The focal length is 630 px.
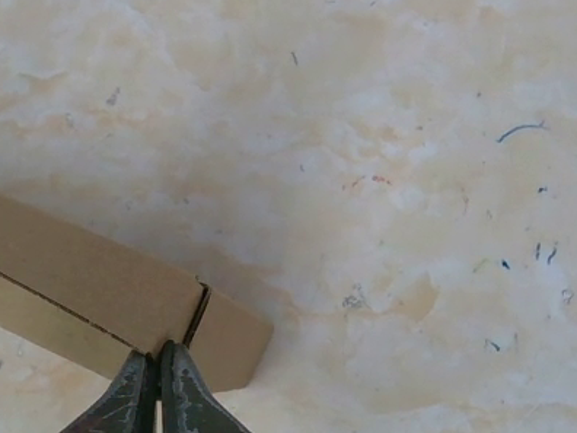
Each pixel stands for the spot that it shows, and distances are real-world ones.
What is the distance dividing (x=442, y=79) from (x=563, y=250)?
0.090 meters

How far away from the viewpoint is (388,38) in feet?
1.016

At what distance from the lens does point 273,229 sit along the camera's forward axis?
290mm

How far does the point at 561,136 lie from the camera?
11.47 inches

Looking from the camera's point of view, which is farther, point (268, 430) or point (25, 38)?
point (25, 38)

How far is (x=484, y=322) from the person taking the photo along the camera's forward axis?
27.3cm

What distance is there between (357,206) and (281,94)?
0.214 ft

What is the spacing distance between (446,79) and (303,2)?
0.254 feet

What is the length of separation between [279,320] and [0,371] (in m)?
0.136

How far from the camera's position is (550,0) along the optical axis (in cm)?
30.8

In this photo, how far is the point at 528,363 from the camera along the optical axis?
268 millimetres

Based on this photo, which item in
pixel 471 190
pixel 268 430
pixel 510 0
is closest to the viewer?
pixel 268 430

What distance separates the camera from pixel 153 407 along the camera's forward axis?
4.30 inches

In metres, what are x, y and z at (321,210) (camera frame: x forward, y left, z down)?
(0.290, -0.013, -0.002)

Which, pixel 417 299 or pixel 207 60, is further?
pixel 207 60

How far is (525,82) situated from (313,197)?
10.3 centimetres

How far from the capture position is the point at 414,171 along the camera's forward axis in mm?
292

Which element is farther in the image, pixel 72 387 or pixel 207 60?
pixel 207 60

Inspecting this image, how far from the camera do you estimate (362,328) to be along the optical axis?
0.276 meters

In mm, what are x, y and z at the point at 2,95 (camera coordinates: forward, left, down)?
(320, 152, -65)

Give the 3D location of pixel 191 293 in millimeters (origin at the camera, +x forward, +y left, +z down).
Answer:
(160, 25, 20)

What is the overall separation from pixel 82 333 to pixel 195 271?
0.460 feet

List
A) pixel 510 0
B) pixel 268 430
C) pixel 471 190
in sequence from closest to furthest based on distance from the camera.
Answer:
1. pixel 268 430
2. pixel 471 190
3. pixel 510 0
